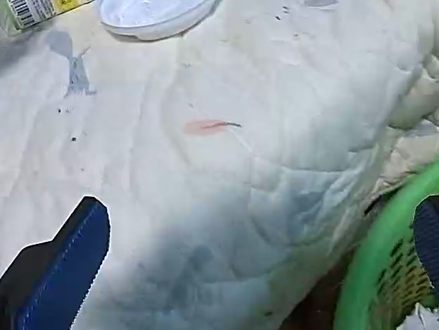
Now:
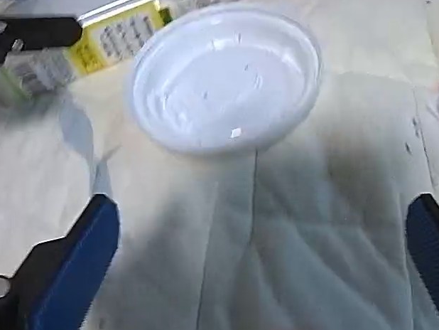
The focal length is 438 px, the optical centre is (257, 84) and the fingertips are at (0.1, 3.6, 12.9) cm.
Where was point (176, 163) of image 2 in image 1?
[126, 45]
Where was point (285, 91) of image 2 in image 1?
out of view
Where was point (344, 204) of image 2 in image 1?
[236, 52]
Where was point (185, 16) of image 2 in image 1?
out of view
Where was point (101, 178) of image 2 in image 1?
[77, 67]
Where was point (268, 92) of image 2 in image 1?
[188, 0]
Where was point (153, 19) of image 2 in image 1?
out of view
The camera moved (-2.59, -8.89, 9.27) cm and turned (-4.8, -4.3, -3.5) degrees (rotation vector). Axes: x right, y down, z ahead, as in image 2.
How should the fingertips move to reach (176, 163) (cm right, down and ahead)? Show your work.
Match in image 1: (126, 45)
Lens distortion: small
Corrected for the turn = (126, 45) rotated by (4.8, 4.3, 3.5) degrees = (163, 2)
Disparity in y = 2 − 163 = -161 px
Pixels from centre = 2 − 84 = -82 px
Depth = (focal length × move down − pixels from centre × move ahead) ÷ disparity = (438 × (-8.89) − (-82) × 9.27) ÷ (-161) = (-3893.82 − (-760.14)) ÷ (-161) = -3133.68 ÷ (-161) = 19.5 cm
Right of the camera = (x − centre x) × depth ÷ focal length = (176 − 257) × 19.5 ÷ 438 = -3.6 cm
Down from the camera = (y − centre y) × depth ÷ focal length = (163 − 84) × 19.5 ÷ 438 = 3.5 cm
From the fingertips = (right, down, depth) − fingertips = (-3.6, 3.5, 19.5) − (0.1, 3.6, 12.9) = (-3.7, -0.1, 6.6) cm
Between the fingers? no
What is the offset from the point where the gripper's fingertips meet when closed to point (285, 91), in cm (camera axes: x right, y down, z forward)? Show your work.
Match in image 1: out of view, so can't triangulate
Estimated depth ≈ 21.1 cm
Right of the camera = (x − centre x) × depth ÷ focal length = (285 − 257) × 21.1 ÷ 438 = 1.3 cm
Down from the camera = (y − centre y) × depth ÷ focal length = (91 − 84) × 21.1 ÷ 438 = 0.3 cm
From the fingertips = (right, down, depth) − fingertips = (1.3, 0.3, 21.1) − (0.1, 3.6, 12.9) = (1.2, -3.3, 8.2) cm
Between the fingers? no
